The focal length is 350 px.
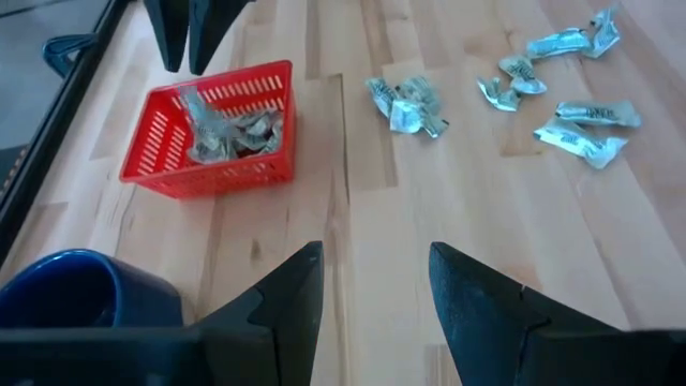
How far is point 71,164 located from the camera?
40.1cm

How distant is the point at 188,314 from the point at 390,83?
0.284m

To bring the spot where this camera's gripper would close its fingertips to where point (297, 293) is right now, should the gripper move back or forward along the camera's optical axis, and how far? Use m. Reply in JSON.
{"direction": "back", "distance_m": 0.039}

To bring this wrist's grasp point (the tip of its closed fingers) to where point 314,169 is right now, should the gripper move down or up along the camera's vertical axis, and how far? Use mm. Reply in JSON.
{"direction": "up", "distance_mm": 44}

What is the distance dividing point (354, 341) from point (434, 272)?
6.54 inches

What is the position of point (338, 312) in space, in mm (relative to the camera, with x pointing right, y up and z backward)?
(-6, -86, -256)

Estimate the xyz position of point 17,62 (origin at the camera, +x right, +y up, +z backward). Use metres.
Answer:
(-2.187, 0.891, -2.293)

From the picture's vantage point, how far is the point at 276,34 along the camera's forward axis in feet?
1.455

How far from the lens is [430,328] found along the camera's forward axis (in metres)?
0.238

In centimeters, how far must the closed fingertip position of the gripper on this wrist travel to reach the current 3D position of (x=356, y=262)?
16.6

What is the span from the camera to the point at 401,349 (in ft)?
0.772

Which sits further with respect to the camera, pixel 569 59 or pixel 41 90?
pixel 41 90

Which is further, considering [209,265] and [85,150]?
[85,150]

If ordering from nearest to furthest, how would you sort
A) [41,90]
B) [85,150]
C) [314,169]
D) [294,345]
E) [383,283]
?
[294,345] → [383,283] → [314,169] → [85,150] → [41,90]

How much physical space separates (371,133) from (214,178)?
148 mm

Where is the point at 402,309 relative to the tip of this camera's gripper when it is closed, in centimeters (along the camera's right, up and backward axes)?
(3.0, -6.2, -13.8)

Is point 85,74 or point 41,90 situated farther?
point 41,90

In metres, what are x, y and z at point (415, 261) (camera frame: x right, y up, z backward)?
(0.053, -0.049, -0.263)

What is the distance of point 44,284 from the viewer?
23.7cm

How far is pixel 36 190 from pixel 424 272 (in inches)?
17.12

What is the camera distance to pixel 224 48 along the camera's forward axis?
0.453 meters

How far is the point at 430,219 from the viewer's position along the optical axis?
27.7 cm

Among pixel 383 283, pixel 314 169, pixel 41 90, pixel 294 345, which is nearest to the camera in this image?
pixel 294 345

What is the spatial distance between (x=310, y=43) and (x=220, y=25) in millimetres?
169

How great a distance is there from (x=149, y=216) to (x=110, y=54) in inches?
12.60

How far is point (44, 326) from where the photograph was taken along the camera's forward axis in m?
0.243

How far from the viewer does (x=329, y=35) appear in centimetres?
42.0
